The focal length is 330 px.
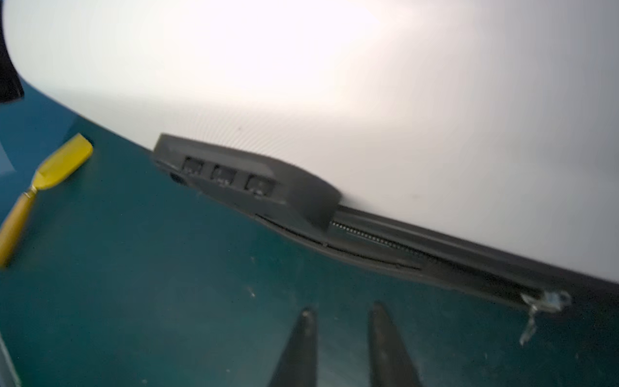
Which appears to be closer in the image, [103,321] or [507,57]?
[507,57]

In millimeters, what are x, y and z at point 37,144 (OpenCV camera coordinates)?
(-482, -87, 616)

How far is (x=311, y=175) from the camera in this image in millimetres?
96

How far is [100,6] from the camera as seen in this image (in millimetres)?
118

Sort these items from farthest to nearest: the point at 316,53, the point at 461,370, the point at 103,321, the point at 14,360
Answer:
the point at 14,360 → the point at 103,321 → the point at 461,370 → the point at 316,53

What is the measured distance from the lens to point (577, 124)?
0.195 feet

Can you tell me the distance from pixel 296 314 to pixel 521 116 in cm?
23.2

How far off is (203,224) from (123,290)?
11.5cm

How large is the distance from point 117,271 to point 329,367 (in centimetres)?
27.8

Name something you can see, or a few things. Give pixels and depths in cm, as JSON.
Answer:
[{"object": "black lock", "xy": [246, 180], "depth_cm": 9.9}]

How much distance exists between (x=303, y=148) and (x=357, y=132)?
17mm

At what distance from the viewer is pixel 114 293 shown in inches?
15.40

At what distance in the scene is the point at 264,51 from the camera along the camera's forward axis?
8.7 centimetres

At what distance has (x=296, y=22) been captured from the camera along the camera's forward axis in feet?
0.260

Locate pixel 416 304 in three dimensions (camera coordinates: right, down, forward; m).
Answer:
(0.071, 0.067, 0.222)

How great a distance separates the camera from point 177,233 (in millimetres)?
367

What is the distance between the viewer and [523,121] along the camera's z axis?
0.064 meters

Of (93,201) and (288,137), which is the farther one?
(93,201)
